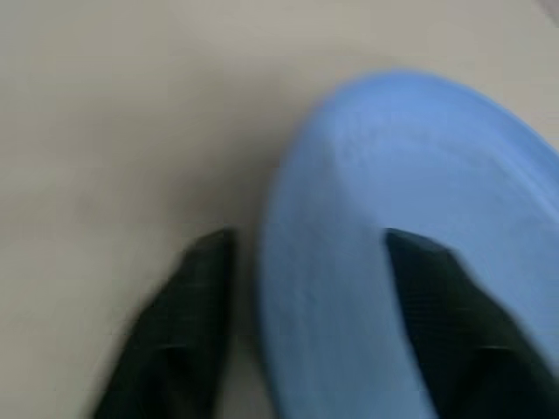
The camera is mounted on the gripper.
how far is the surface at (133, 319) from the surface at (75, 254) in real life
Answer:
23 millimetres
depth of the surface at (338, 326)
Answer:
101 millimetres
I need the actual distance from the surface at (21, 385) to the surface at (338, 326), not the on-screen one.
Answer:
78 millimetres
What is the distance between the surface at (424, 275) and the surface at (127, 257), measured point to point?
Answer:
75 millimetres
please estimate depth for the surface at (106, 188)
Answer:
95 millimetres
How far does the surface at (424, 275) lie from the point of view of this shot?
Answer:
82 millimetres
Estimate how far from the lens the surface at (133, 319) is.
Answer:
81 millimetres
